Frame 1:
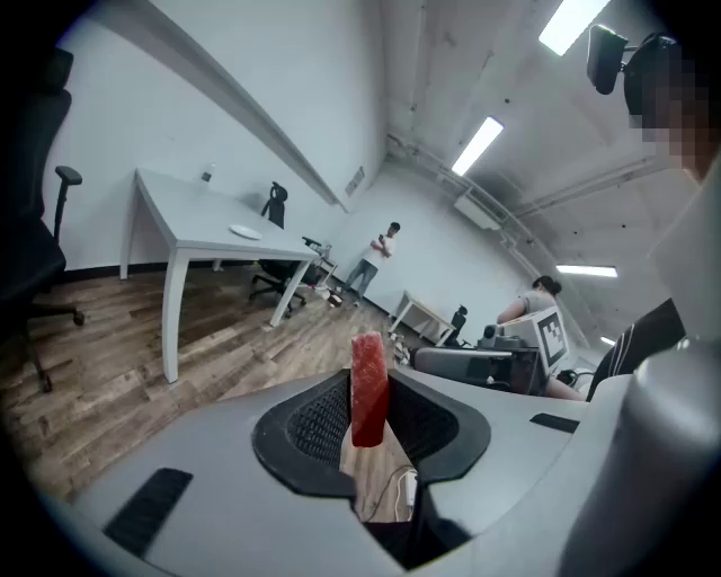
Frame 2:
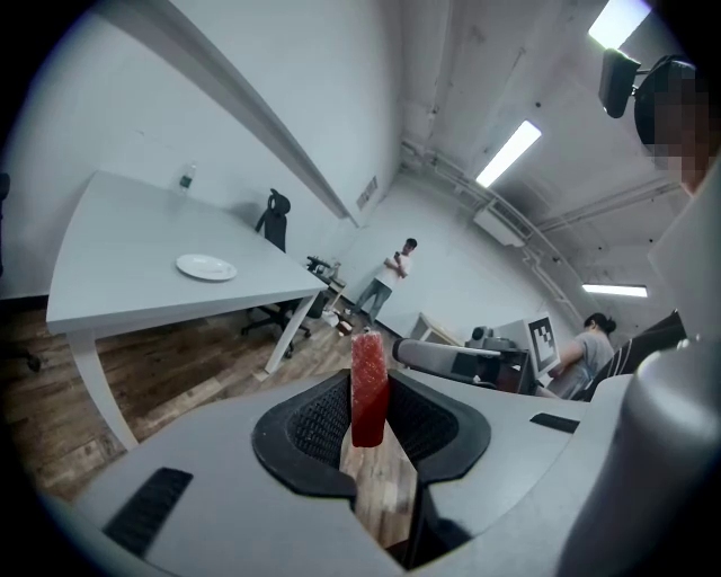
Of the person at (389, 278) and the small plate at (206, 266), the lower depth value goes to the small plate.
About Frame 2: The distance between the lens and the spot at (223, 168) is 0.78 metres.
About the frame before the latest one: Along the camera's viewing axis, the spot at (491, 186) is 2.28 metres out.
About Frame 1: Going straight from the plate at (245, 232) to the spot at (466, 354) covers 0.87 metres.
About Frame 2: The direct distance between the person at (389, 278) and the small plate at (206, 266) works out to 2.53 metres.
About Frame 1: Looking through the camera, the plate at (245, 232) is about 0.65 metres away.
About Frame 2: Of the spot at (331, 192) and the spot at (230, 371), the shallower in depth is the spot at (230, 371).
